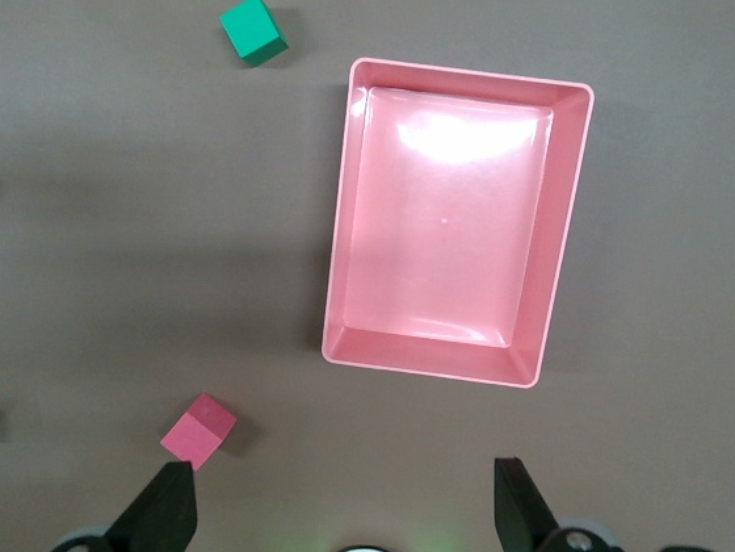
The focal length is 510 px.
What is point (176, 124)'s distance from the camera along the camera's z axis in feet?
2.045

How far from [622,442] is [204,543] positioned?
24.23 inches

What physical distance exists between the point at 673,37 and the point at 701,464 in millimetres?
541

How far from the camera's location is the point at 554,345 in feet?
2.114

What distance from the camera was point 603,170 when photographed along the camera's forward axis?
0.595 m

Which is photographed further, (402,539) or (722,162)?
(402,539)

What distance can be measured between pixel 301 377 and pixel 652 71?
565mm

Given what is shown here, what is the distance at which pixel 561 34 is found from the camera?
1.862 ft

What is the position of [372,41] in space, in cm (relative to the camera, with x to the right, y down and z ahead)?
(0.5, -27.0, 58.6)

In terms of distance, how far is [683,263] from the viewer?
610mm

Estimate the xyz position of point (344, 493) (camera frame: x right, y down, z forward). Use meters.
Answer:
(-0.032, 0.307, 0.714)

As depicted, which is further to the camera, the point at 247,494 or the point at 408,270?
the point at 247,494

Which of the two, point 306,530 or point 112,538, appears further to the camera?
point 306,530

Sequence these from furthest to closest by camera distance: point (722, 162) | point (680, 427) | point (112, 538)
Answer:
point (680, 427) > point (722, 162) > point (112, 538)

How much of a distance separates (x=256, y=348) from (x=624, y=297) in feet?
1.561

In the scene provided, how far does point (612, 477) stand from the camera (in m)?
0.677

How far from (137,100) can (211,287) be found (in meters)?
0.244

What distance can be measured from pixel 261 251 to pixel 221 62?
0.230 m

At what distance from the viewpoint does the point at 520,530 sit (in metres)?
0.119

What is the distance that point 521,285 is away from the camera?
629mm

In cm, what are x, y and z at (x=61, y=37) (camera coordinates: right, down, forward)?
(-36.6, -28.5, 61.1)

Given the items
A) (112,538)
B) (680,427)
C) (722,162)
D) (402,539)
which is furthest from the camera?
(402,539)

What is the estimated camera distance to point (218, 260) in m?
0.656
